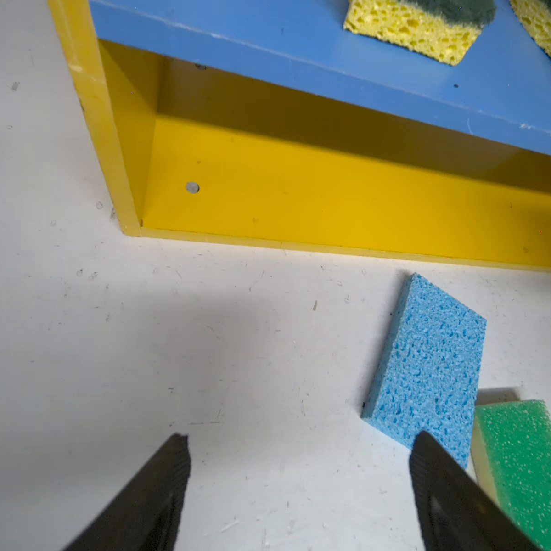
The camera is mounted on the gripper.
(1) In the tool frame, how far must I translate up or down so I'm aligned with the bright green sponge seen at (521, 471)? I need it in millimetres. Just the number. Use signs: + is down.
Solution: +133
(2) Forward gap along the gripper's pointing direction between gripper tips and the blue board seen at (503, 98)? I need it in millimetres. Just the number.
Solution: 116
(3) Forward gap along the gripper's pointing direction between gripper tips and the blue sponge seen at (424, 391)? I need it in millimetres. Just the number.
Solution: 102
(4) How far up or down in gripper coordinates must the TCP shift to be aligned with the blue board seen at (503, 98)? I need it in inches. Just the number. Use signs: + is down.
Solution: -3.5
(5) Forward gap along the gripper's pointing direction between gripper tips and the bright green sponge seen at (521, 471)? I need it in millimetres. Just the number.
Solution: 74
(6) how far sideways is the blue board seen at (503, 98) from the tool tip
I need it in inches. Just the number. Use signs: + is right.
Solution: +4.2
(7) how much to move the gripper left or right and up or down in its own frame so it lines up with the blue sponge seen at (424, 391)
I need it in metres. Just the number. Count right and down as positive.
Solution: +0.094, +0.089
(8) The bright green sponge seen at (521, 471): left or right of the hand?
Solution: right
